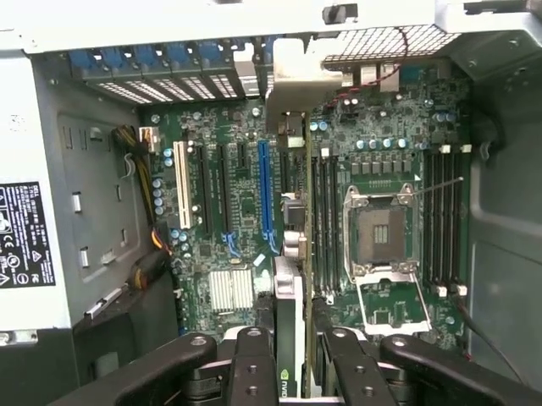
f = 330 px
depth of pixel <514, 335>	283 mm
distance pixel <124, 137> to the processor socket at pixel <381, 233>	257 mm
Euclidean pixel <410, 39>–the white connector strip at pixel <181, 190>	231 mm
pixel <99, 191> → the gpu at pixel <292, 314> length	191 mm
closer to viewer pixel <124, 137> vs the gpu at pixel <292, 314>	the gpu at pixel <292, 314>
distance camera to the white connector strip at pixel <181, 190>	327 mm
